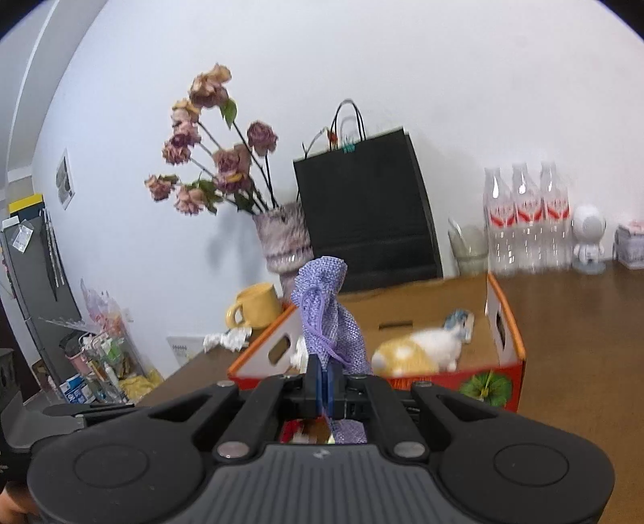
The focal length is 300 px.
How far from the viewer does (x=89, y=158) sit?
1.119 metres

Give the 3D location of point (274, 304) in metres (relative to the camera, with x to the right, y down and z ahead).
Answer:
(-0.110, 0.032, 0.674)

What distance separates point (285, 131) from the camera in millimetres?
673

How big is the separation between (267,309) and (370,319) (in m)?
0.257

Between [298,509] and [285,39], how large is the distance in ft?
2.808

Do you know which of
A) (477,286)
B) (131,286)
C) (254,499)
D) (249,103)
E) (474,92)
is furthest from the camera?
(131,286)

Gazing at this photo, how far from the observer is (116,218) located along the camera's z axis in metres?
1.164

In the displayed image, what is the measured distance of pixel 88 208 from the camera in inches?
50.49

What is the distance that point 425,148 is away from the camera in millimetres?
559

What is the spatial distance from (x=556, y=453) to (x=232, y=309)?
642 millimetres

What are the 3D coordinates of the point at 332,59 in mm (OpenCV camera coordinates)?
(22, -537, 546)

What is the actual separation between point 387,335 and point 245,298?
32.9 centimetres

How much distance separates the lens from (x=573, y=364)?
0.840ft

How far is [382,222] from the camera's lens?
1.826ft

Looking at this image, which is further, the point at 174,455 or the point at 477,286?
the point at 477,286

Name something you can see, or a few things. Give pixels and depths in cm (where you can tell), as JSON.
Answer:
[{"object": "pouch", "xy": [330, 322]}, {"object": "box", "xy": [504, 322], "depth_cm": 30.4}, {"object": "yellow-white plush", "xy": [414, 351], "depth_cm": 31.5}]

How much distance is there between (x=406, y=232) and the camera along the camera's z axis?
1.766 feet

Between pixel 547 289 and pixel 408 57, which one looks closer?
pixel 547 289
